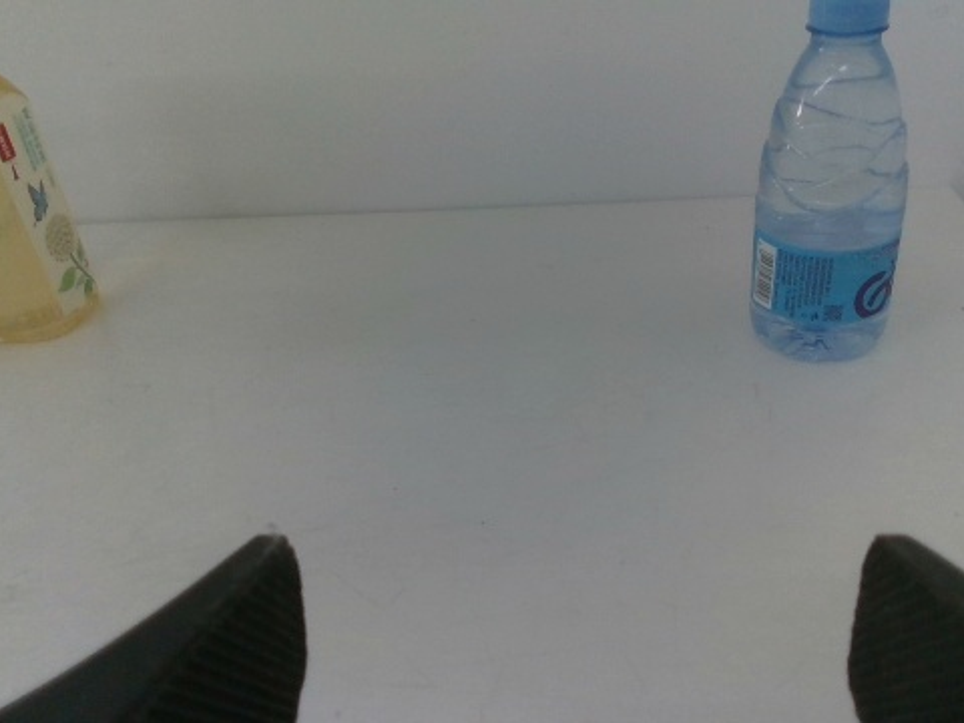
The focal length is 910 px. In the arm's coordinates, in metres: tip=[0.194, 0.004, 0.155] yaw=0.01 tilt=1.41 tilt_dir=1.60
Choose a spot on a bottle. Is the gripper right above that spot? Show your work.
Bottle: pixel (836, 171)
Spot straight below the gripper: below the image
Gap right in the image ≈ 0.121 m
Gap up in the image ≈ 0.297 m
Image right, in the arm's axes = (cos(yaw), sin(yaw)) = (cos(0.01), sin(0.01)) = (1.000, 0.010)
Image up, in the arm's axes = (-sin(yaw), cos(yaw)) = (-0.010, 1.000)
Move = gap right × image right + gap up × image up = 0.121 × (1.000, 0.010) + 0.297 × (-0.010, 1.000) = (0.118, 0.298) m
New position = tip + move = (0.194, 0.004) + (0.118, 0.298) = (0.312, 0.302) m
Length of the move = √(0.118² + 0.298²) = 0.321 m
Lined up (within 0.02 m)? 0.321 ≥ 0.02, so no
